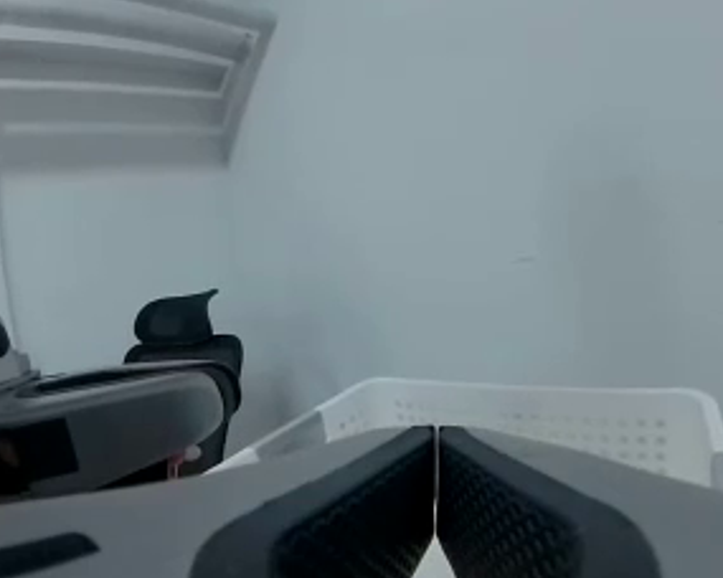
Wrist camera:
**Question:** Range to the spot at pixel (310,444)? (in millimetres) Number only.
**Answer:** 386

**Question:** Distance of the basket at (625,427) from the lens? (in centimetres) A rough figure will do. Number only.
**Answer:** 27

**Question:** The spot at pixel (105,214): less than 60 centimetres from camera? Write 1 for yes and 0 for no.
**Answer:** 0

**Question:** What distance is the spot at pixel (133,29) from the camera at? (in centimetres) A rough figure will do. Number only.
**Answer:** 114

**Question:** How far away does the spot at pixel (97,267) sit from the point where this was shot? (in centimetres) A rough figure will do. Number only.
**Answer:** 142

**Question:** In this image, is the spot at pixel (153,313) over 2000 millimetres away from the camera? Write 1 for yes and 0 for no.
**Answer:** 0

